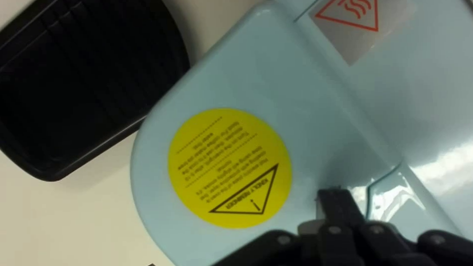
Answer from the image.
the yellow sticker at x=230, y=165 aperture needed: 6.4 cm
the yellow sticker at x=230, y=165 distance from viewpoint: 18.5 cm
